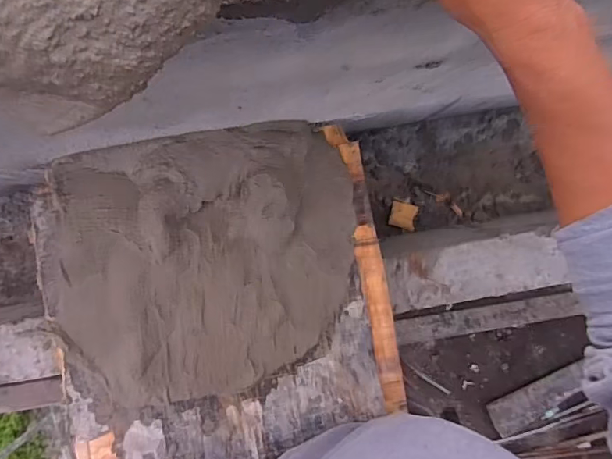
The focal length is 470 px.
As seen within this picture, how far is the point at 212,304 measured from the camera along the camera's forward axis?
2.316ft

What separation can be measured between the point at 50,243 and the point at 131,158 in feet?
0.571

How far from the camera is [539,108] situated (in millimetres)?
287

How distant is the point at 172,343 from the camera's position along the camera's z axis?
0.696 metres

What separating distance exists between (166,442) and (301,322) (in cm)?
25.7

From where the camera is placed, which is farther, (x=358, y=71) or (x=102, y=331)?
(x=102, y=331)

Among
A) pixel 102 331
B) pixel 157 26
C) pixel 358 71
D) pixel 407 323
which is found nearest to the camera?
pixel 157 26

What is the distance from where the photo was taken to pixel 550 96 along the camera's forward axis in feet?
0.909

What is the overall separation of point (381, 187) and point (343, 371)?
448 millimetres

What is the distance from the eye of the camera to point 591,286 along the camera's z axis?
1.034ft

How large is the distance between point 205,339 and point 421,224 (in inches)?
21.45

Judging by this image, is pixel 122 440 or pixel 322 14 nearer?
pixel 322 14

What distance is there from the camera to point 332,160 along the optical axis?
2.434 ft

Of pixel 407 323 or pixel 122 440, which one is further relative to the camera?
pixel 407 323

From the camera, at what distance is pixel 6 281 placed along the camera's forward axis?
3.204 ft

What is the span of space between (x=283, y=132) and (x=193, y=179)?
0.509ft

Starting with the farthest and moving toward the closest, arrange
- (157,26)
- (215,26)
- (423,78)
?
(423,78) → (215,26) → (157,26)

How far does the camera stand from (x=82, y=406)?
69.0cm

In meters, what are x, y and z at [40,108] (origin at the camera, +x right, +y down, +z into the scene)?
(-0.161, -0.074, 0.280)

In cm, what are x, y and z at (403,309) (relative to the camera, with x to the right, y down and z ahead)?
(15.1, 12.3, 74.6)

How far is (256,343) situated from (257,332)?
0.015m

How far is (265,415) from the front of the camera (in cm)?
70.6

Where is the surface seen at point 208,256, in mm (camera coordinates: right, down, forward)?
(-145, 40, 708)
